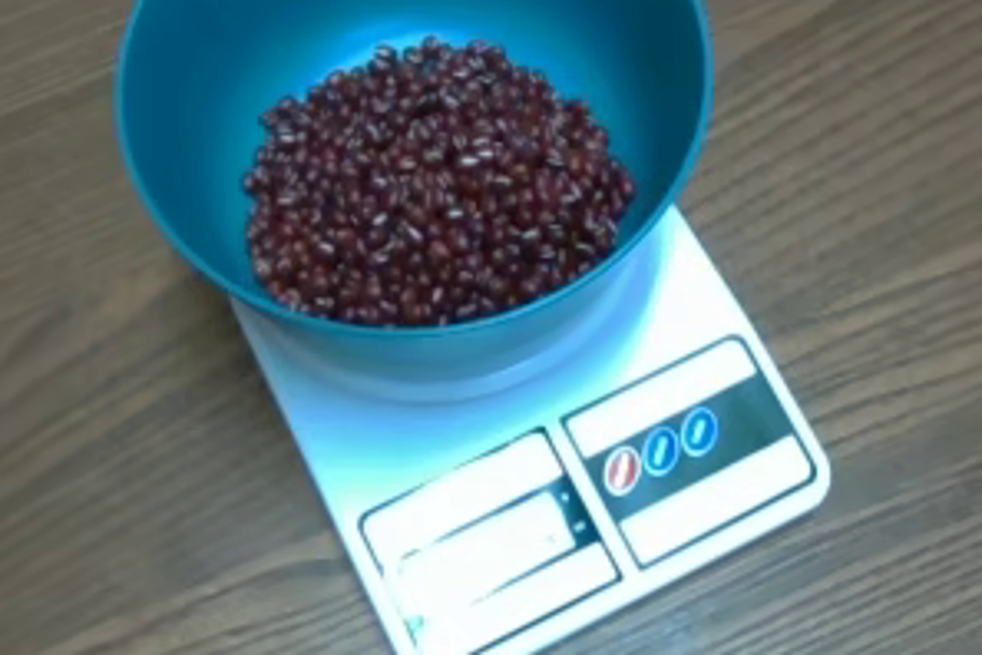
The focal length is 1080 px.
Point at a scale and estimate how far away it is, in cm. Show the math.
Location: (543, 481)
Edge pixels: (328, 508), (736, 304)
Apparent span = √((736 − 328)² + (508 − 304)²) = 456 px
Physical span ≈ 15.2 cm
Distance = focal length × physical span ÷ apparent span = 1080 × 15.2 ÷ 456 = 36.0 cm
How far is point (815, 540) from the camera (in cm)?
36.0
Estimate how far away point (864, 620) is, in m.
0.35
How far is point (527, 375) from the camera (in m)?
0.35
